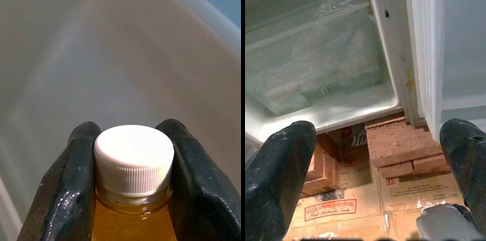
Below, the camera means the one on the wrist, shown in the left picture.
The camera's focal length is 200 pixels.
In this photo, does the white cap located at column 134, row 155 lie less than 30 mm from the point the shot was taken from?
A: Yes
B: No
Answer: B: No
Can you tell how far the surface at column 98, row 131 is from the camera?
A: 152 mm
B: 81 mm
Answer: B: 81 mm
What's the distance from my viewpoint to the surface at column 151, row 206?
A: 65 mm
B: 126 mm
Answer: A: 65 mm
